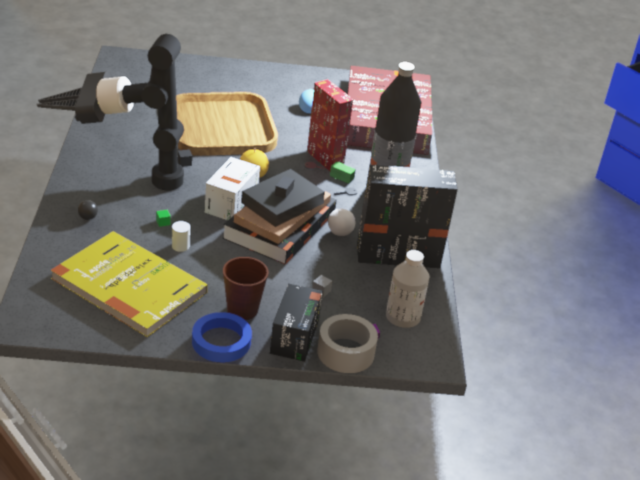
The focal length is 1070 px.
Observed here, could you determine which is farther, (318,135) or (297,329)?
(318,135)

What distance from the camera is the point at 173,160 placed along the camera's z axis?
2262 mm

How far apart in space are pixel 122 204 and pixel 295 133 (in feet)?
1.61

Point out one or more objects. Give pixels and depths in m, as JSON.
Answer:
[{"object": "book", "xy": [129, 283], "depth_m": 2.003}, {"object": "bottle", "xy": [397, 121], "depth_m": 2.213}]

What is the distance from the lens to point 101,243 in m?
2.09

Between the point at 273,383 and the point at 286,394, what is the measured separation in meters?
0.05

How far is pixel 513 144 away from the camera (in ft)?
12.52

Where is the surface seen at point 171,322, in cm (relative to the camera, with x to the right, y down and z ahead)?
(-27.1, 15.1, 196.1)

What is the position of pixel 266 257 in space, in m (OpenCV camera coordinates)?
(-0.107, 0.035, 2.142)

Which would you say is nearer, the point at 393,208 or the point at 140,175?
the point at 393,208

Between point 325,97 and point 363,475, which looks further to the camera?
point 363,475

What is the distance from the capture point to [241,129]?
8.237ft

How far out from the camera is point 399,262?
2159 millimetres

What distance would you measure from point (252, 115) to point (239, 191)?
1.379 ft

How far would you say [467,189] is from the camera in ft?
11.66

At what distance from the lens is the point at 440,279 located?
2143 mm

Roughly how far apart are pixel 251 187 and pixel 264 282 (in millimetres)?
299

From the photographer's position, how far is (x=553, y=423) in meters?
2.73
